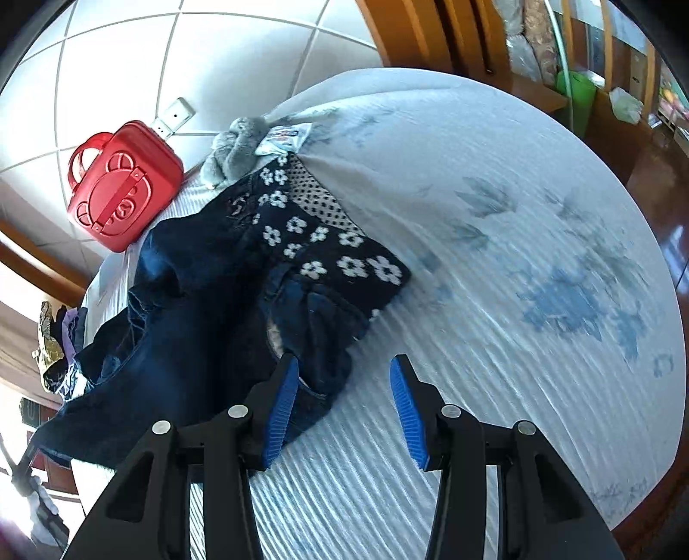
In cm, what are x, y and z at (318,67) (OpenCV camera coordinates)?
(-7.2, -68.3, 59.8)

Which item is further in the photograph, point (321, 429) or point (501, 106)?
point (501, 106)

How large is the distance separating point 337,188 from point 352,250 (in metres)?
0.121

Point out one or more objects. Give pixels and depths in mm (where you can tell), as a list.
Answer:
- red plastic case (123, 185)
- striped white bedsheet (495, 327): 166 mm
- dark flower-print cloth (327, 245): 213 mm
- grey plush toy (235, 148): 379 mm

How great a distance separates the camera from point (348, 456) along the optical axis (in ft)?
0.549

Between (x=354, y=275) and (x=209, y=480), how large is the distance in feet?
0.523

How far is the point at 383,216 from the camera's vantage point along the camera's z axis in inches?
9.67

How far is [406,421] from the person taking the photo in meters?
0.087

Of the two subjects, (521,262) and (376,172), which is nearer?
(521,262)

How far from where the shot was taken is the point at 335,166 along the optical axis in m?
0.309

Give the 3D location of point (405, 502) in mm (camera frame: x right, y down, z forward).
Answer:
(44, 146, 136)

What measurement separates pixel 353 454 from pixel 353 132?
38.1 cm

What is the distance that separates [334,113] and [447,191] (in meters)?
0.271

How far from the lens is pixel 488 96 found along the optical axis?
0.883 feet

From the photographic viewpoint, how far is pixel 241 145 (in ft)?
1.240

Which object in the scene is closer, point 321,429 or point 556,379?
point 556,379

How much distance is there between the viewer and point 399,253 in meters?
0.222

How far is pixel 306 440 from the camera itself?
0.185 metres
